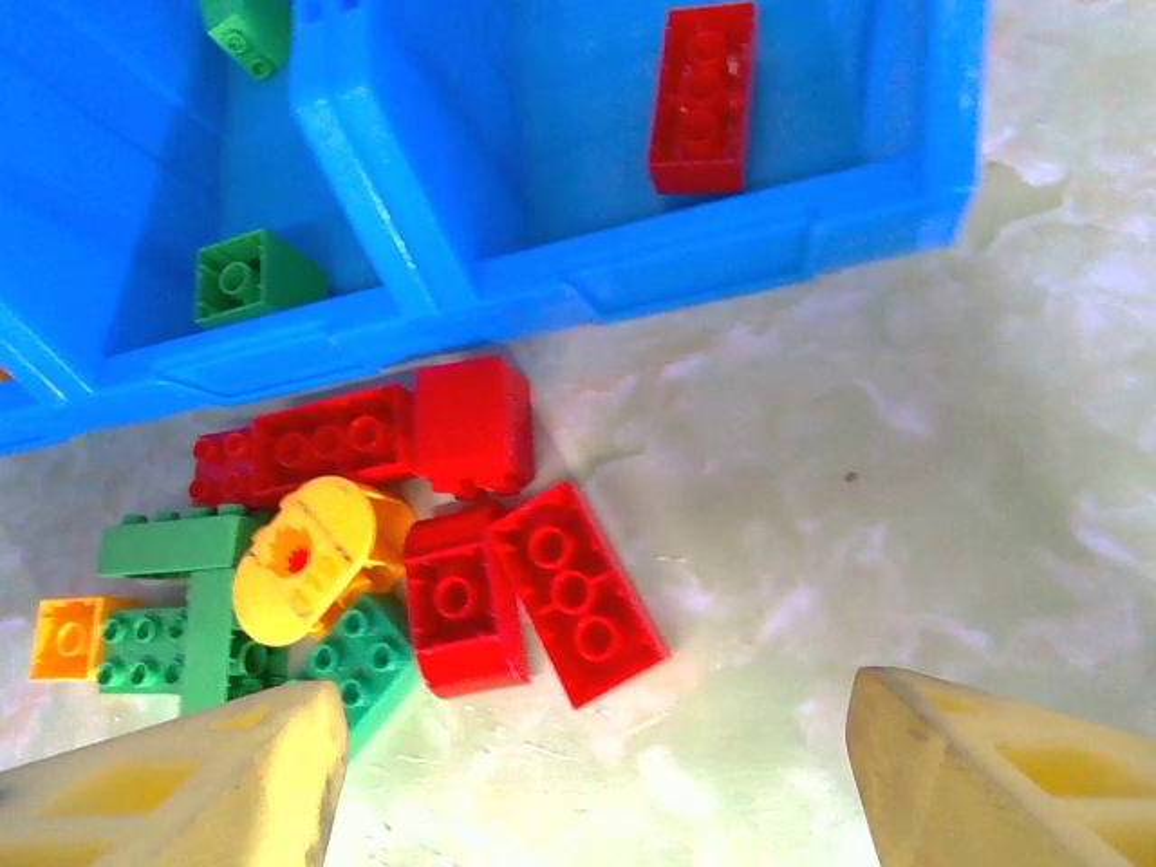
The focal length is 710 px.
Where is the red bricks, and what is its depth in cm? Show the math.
Position in the image: (578, 593)
Endpoints: (524, 504), (622, 681)
Size in the image = sqrt((622 - 524)^2 + (681 - 504)^2) = 202 px
True size: about 6.3 cm
Depth = focal length * true size / size in the image = 710 * 6.3 / 202 = 22.1 cm
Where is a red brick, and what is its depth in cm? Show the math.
Position in the image: (705, 96)
Endpoints: (656, 96), (749, 102)
Size in the image = sqrt((749 - 656)^2 + (102 - 96)^2) = 93 px
True size: about 3.3 cm
Depth = focal length * true size / size in the image = 710 * 3.3 / 93 = 25.2 cm
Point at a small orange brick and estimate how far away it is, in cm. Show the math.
Position in the image: (69, 636)
Endpoints: (82, 681), (85, 597)
Size in the image = sqrt((85 - 82)^2 + (681 - 597)^2) = 84 px
True size: about 3.3 cm
Depth = focal length * true size / size in the image = 710 * 3.3 / 84 = 27.9 cm
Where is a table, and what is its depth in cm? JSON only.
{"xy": [938, 468], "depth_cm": 21.7}
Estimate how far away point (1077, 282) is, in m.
0.218
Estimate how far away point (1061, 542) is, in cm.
20.3
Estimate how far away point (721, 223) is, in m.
0.197
